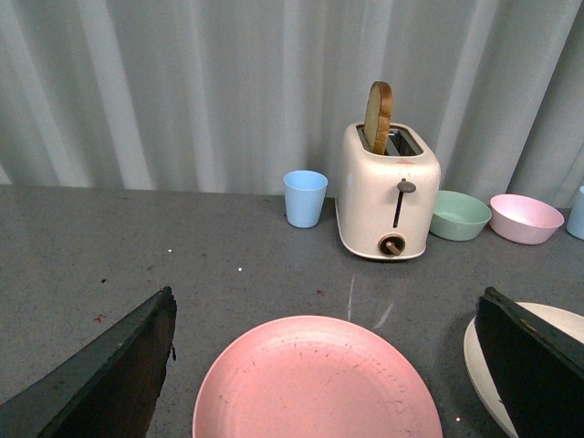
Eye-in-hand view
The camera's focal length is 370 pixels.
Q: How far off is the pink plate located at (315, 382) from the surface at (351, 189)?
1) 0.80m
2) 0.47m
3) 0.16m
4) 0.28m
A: 4
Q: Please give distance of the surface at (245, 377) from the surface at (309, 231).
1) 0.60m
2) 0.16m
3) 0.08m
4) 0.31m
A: 4
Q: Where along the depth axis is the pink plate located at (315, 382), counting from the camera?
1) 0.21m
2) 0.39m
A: 2
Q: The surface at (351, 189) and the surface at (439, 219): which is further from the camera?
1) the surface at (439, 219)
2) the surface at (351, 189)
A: 1
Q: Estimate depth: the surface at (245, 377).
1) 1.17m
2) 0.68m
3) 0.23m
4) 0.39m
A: 4
